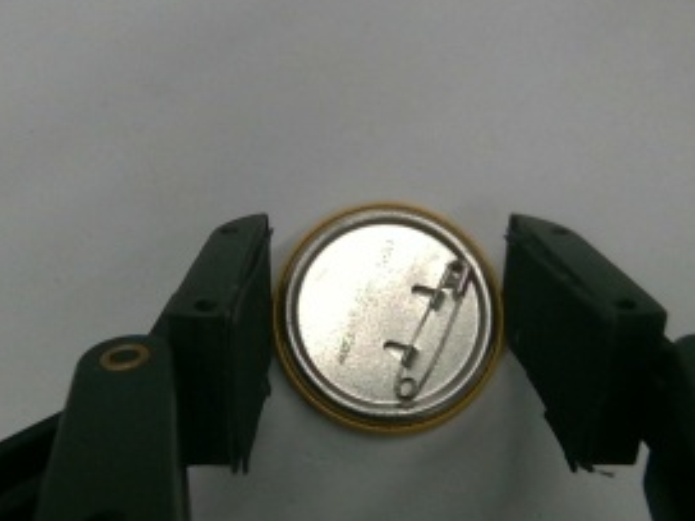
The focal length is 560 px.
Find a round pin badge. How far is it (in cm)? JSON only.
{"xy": [384, 315], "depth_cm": 9.2}
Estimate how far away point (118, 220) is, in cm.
11.8
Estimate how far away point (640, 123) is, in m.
0.124
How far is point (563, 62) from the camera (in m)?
0.130
